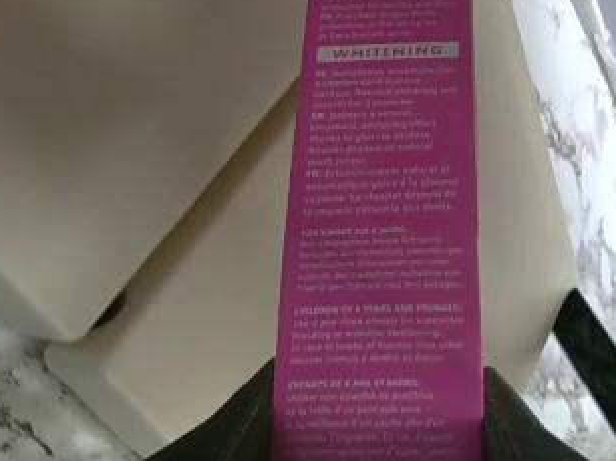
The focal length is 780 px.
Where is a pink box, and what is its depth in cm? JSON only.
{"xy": [380, 342], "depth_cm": 11.9}
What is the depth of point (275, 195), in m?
0.229
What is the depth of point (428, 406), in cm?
11.5
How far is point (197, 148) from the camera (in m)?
0.201
